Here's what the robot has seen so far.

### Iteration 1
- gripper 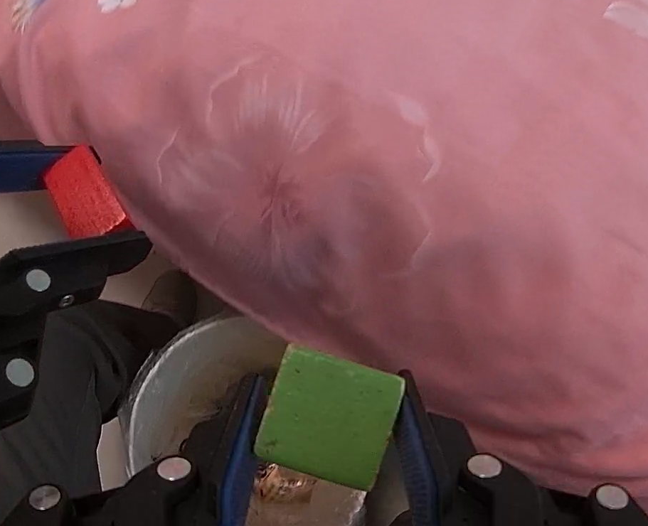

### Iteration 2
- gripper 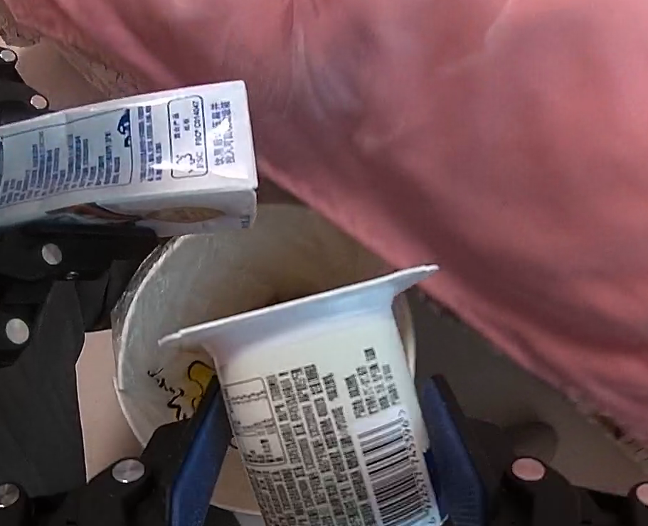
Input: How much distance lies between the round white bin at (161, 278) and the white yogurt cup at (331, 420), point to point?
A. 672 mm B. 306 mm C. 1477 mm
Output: B. 306 mm
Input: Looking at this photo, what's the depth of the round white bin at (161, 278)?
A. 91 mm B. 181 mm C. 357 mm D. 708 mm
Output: C. 357 mm
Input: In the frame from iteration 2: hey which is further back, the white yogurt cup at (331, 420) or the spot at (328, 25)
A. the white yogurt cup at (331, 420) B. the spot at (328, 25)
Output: B. the spot at (328, 25)
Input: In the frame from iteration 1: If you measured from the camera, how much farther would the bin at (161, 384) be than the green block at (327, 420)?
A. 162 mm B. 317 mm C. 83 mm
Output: B. 317 mm
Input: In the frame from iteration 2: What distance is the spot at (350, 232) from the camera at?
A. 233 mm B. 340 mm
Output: A. 233 mm
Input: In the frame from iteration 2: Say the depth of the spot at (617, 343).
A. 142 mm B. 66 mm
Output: A. 142 mm
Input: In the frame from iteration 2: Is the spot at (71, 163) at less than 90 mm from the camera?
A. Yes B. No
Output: B. No
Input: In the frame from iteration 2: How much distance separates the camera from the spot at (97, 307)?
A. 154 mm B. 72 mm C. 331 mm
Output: C. 331 mm
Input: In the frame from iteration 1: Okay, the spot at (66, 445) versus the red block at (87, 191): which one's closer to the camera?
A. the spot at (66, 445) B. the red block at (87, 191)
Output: B. the red block at (87, 191)
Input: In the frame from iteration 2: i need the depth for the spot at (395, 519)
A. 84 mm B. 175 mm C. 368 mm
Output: A. 84 mm
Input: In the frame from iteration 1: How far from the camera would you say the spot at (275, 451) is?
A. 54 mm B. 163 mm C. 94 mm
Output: C. 94 mm
